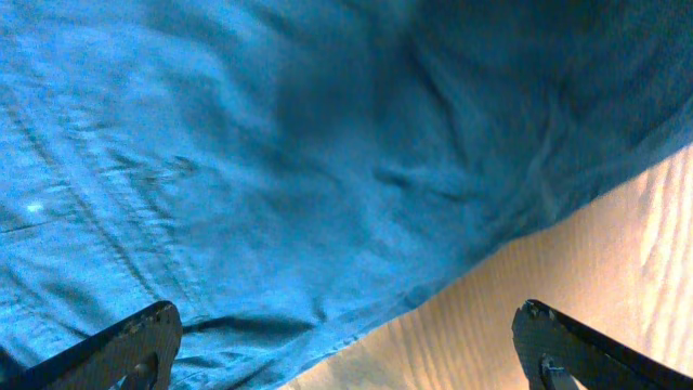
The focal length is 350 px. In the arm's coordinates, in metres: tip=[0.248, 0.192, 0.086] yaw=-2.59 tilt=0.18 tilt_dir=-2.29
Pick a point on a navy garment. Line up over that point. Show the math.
Navy garment: at (277, 157)
Where the gripper would land: (320, 203)
Offset right in the picture ~ -0.018 m
Offset up in the picture ~ 0.023 m
Picture right, in the arm's axes = (cos(yaw), sin(yaw)) = (cos(-2.59), sin(-2.59)) = (-0.852, -0.524)
Picture up, in the arm's axes = (-sin(yaw), cos(yaw)) = (0.524, -0.852)
Move = offset right * picture right + offset up * picture up = -0.018 * (-0.852, -0.524) + 0.023 * (0.524, -0.852) = (0.027, -0.010) m
New position = tip + move = (0.248, 0.192) + (0.027, -0.010) = (0.275, 0.182) m
Distance to move = sqrt(0.027**2 + (-0.010)**2) = 0.029 m
Lined up already (within 0.02 m)? 0.029 >= 0.02, so no
